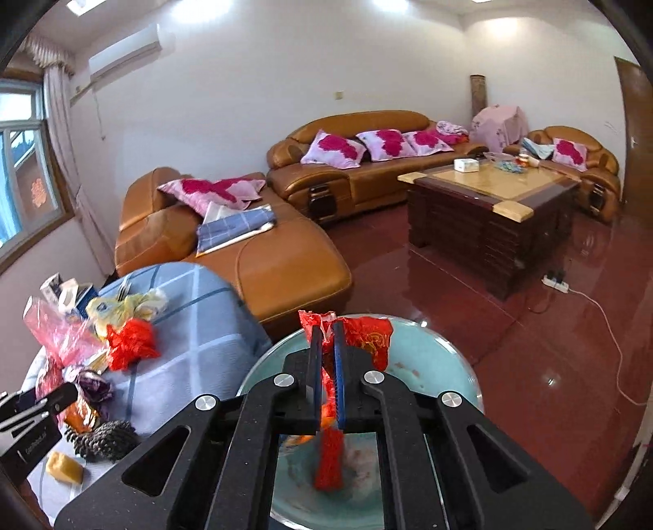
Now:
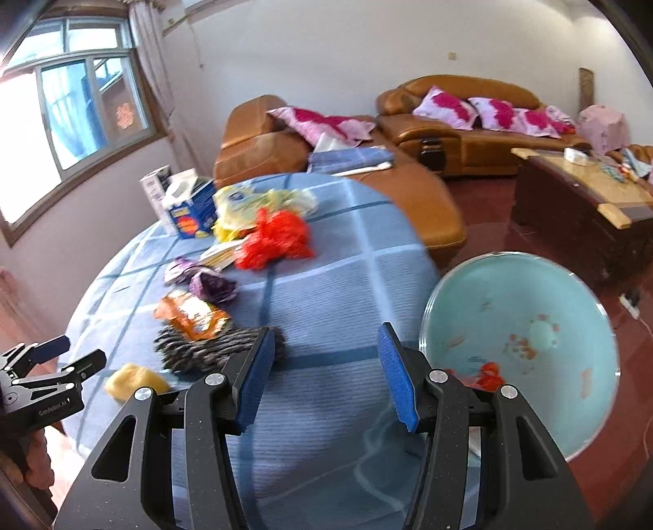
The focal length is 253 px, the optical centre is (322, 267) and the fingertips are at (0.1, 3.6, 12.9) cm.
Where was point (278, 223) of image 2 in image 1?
[128, 331]
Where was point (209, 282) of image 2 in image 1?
[87, 387]
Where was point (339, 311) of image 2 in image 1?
[169, 404]
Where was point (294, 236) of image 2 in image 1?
[139, 341]
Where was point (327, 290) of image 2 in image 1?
[164, 386]
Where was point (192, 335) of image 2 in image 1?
[80, 429]
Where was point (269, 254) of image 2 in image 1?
[128, 357]
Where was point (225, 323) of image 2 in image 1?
[96, 419]
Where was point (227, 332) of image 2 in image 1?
[97, 426]
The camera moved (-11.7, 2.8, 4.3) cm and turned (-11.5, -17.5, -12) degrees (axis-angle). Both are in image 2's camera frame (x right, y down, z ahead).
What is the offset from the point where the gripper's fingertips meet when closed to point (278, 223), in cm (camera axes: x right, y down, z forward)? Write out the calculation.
Match in image 1: (128, 331)
Lens distortion: too large to triangulate
Depth by eye ≈ 26.1 cm
Right of the camera ≈ -4.6 cm
Down from the camera ≈ -4.7 cm
From the fingertips = (right, down, depth) − fingertips = (-4.6, -4.7, 26.1) − (0.1, 3.6, 12.9) = (-4.7, -8.3, 13.2) cm
Would closing now pinch that exact spot? no
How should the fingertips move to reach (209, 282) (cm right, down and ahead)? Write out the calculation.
Match in image 1: (87, 387)
Lens distortion: too large to triangulate
Depth by eye ≈ 21.7 cm
Right of the camera ≈ -10.5 cm
Down from the camera ≈ 1.3 cm
From the fingertips = (right, down, depth) − fingertips = (-10.5, 1.3, 21.7) − (0.1, 3.6, 12.9) = (-10.6, -2.3, 8.8) cm
Would closing now pinch that exact spot? no
